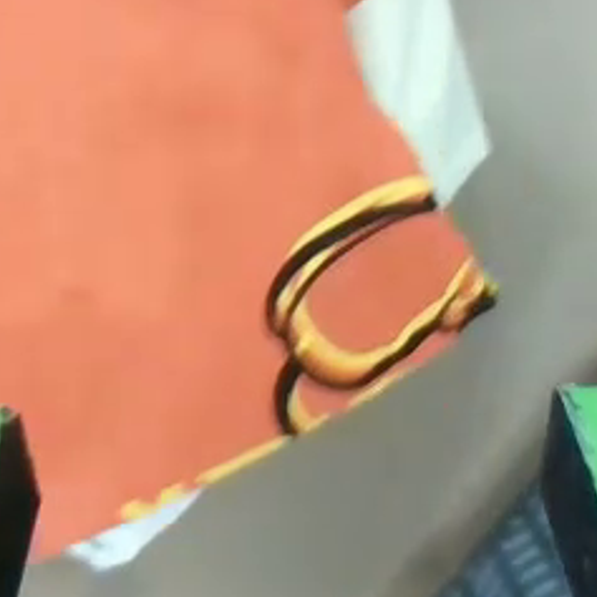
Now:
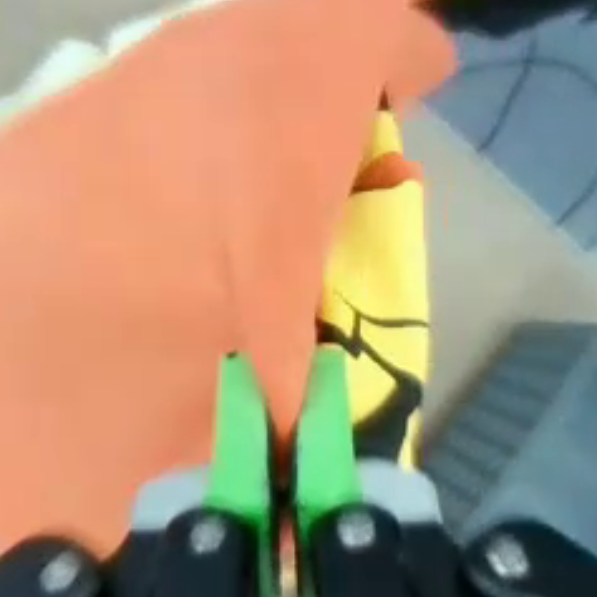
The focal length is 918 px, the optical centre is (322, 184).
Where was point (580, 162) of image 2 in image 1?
out of view
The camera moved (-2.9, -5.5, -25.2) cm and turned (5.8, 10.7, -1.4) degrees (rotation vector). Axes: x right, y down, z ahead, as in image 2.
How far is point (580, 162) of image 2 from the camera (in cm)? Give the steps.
In image 1: out of view, so can't triangulate
Depth ≈ 158.2 cm
